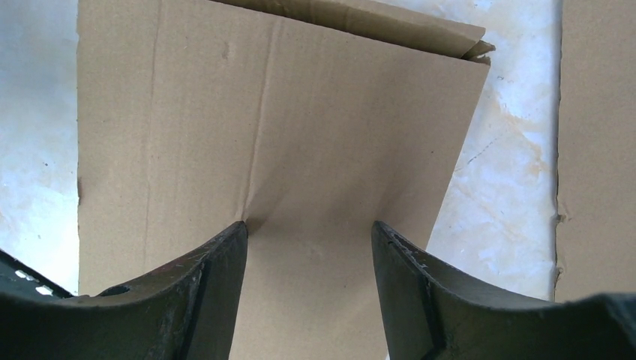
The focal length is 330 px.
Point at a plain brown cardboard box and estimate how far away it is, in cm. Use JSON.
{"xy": [268, 119], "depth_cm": 13.3}
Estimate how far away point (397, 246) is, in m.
0.109
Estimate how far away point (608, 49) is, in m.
0.144
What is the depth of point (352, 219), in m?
0.148
